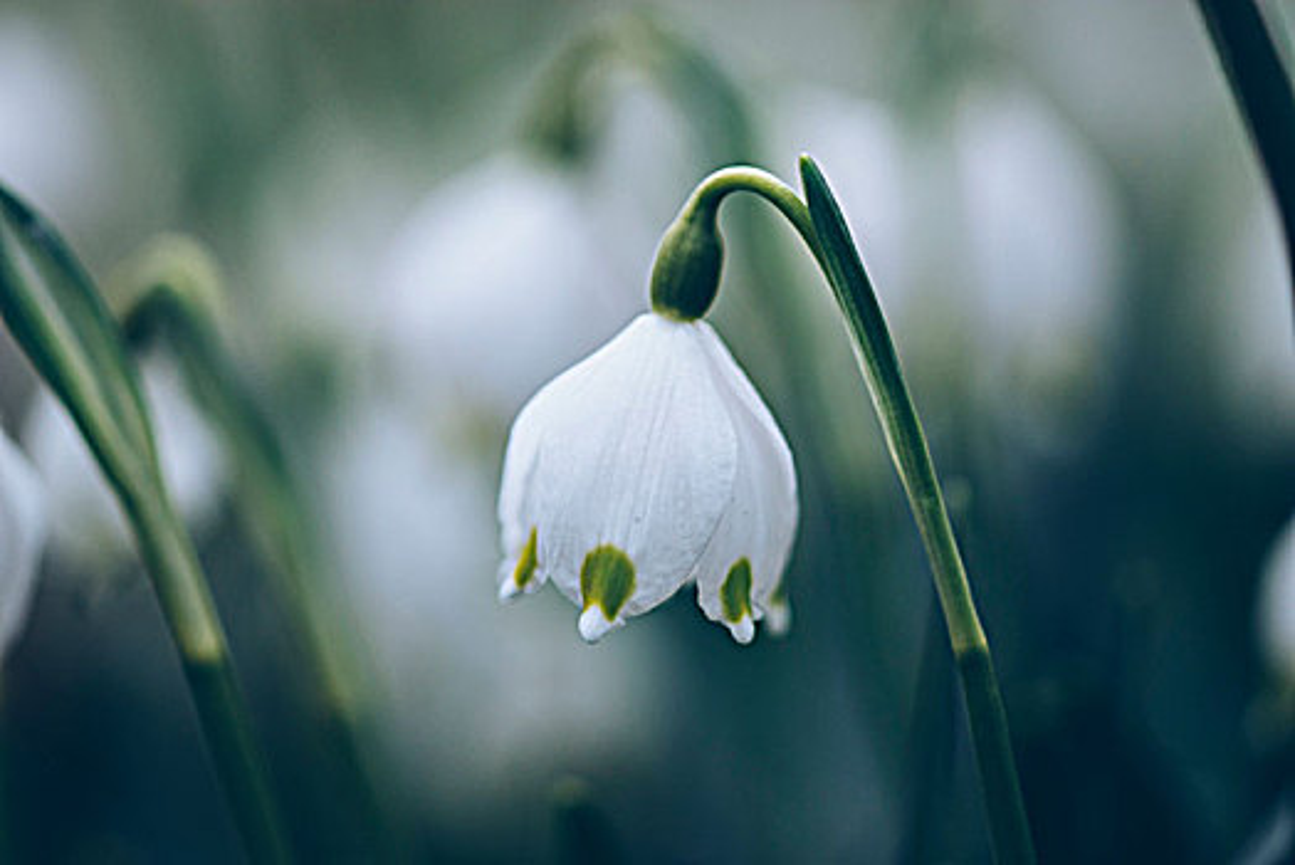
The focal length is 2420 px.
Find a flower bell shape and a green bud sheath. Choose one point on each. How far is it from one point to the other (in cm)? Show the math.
Flower bell shape: at (651, 483), depth ≈ 15.9 cm
Green bud sheath: at (688, 263), depth ≈ 16.2 cm
Offset in the image plane ≈ 1.5 cm
Depth offset = 16.2 − 15.9 = 0.3 cm
Total distance = √(offset in the image plane² + depth offset²) = √(1.5² + 0.3²) = 1.5 cm
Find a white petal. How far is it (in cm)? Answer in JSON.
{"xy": [752, 495], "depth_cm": 16.1}
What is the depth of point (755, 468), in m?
0.162
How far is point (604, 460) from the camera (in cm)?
16.0
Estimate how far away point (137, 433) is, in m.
0.176
